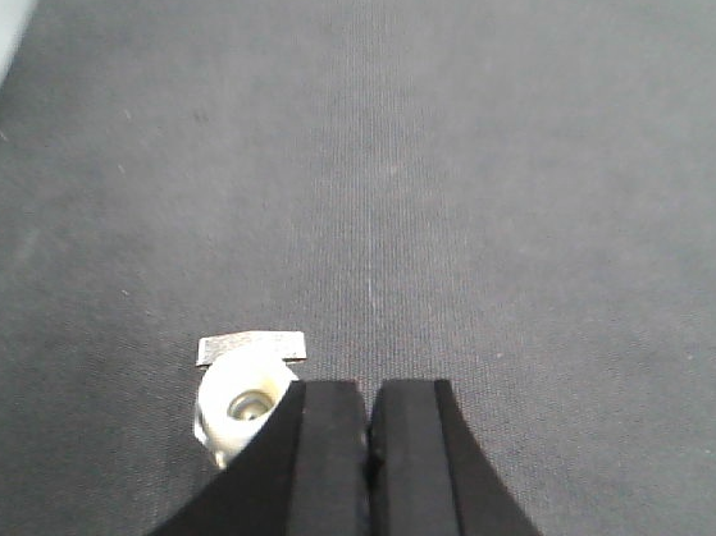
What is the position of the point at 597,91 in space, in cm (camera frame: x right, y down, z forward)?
(18.1, -13.4, 47.5)

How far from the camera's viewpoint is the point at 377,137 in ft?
1.43

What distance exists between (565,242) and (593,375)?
0.09 metres

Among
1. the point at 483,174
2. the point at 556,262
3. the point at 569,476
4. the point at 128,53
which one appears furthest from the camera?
the point at 128,53

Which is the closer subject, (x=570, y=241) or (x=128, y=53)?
(x=570, y=241)

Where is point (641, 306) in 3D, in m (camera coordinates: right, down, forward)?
(0.169, 0.023, 0.381)

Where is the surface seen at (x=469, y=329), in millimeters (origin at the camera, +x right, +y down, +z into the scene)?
(64, 35, 365)

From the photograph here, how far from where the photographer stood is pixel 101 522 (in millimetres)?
300

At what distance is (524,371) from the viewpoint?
1.164 feet

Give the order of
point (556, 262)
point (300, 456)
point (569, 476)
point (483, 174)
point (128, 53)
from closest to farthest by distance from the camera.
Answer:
point (300, 456) → point (569, 476) → point (556, 262) → point (483, 174) → point (128, 53)

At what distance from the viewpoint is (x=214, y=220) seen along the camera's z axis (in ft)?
1.28

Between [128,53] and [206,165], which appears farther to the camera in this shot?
[128,53]

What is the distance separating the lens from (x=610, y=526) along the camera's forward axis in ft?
1.04

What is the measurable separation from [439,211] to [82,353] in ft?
0.74

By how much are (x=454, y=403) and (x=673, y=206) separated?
381 mm

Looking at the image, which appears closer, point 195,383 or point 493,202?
point 195,383

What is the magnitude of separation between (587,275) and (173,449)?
0.26 meters

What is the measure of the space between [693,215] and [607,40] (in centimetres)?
17.4

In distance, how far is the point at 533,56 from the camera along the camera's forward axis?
19.27 inches

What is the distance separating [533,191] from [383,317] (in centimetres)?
14.1

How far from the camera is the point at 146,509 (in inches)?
11.97

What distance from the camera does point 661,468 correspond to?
1.089 feet

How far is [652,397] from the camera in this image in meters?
0.35
